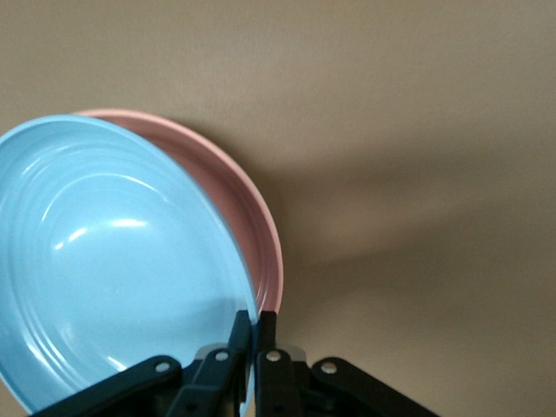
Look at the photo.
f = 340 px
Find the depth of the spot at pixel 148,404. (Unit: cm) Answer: Its depth is about 10.0 cm.
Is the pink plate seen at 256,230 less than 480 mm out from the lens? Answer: yes
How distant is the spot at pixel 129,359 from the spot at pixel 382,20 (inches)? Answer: That's roughly 9.3 in.
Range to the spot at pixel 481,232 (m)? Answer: Its depth is about 0.224 m.
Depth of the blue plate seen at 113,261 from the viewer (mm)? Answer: I'd estimate 161 mm.
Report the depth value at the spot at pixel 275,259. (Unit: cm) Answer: 20.4 cm or so.
